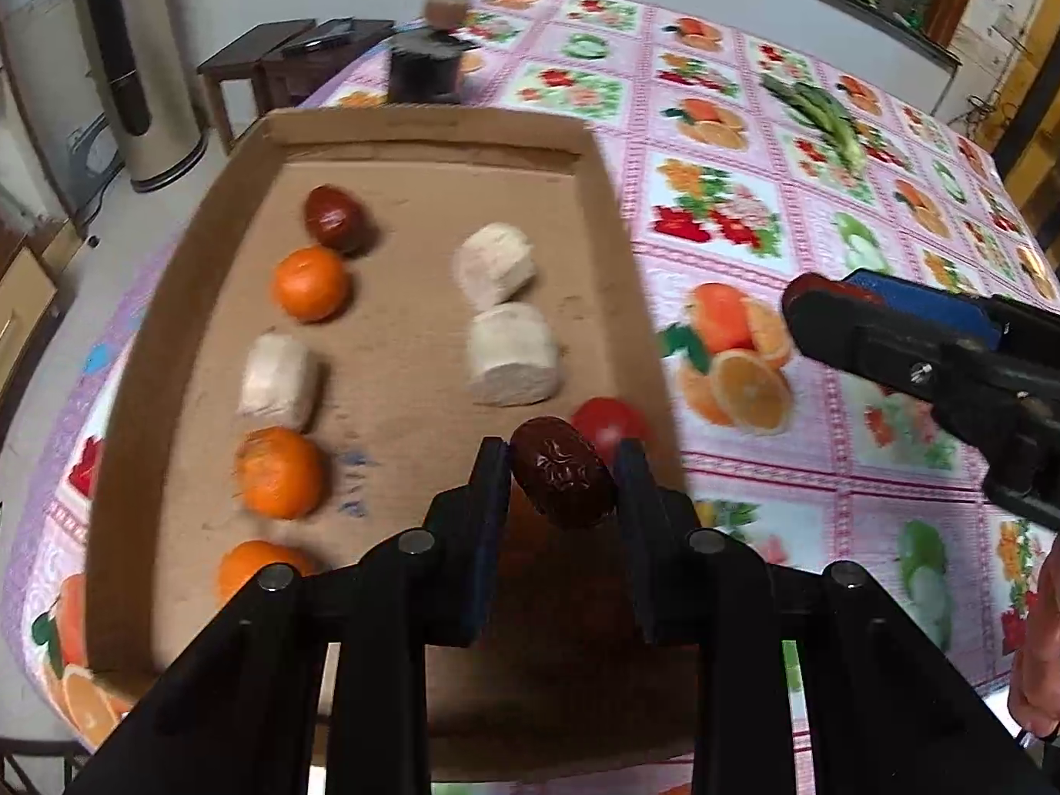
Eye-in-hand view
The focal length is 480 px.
How wide does the hand have to open to take the dark wrinkled date @ (560, 472) in cm? Answer: Roughly 2.1 cm.
the tangerine @ (312, 278) vs the dark wrinkled date @ (560, 472), which is further away Answer: The tangerine.
